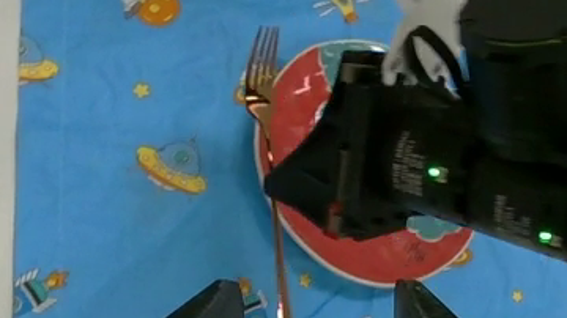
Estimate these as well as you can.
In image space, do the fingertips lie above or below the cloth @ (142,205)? below
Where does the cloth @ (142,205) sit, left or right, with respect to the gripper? left
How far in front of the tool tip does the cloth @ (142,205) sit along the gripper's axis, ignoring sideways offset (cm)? 21.1 cm
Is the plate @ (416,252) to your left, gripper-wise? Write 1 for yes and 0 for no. 0
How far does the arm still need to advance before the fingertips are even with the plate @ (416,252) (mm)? 225 mm
